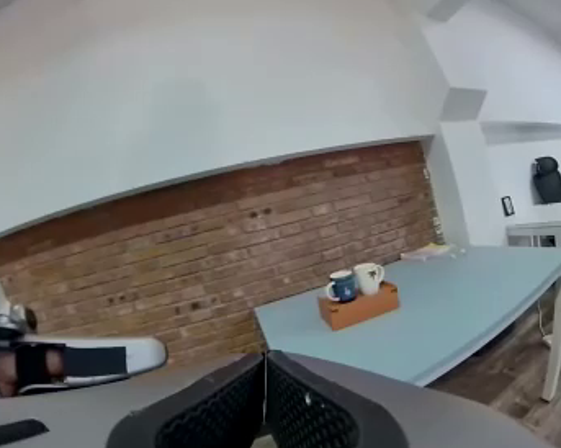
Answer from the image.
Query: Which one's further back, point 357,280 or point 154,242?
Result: point 154,242
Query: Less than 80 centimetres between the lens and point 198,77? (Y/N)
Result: N
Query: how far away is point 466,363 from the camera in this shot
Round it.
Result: 120 centimetres
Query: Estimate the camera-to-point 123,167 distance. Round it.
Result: 93 centimetres
